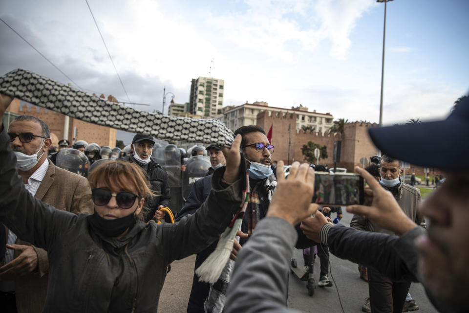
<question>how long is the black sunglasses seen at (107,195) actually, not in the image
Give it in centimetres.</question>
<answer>14.6</answer>
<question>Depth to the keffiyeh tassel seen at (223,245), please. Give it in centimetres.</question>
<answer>106.4</answer>
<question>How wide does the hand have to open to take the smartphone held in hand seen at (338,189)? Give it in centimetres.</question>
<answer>8.7</answer>
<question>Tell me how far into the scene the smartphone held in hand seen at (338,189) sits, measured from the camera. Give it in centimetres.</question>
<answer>90.5</answer>
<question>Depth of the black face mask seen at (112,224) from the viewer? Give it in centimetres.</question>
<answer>107.1</answer>
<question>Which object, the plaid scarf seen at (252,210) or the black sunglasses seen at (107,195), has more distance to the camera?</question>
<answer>plaid scarf</answer>
